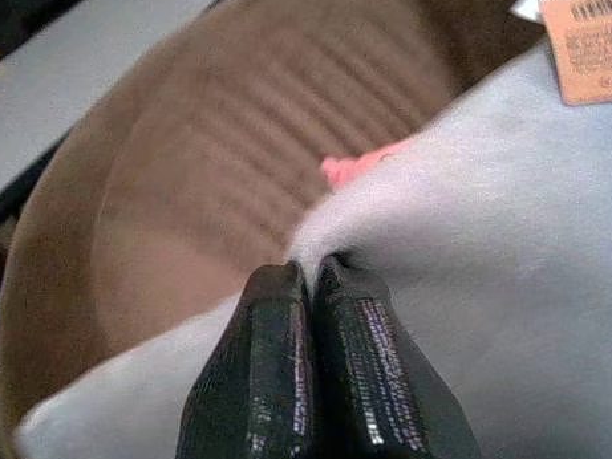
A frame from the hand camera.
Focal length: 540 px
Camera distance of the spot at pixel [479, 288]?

I'd say 10.7 centimetres.

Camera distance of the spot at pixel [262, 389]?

I'd say 6.3 centimetres.

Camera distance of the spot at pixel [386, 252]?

I'd say 10.0 centimetres.

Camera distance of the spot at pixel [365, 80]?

I'd say 56.9 centimetres.

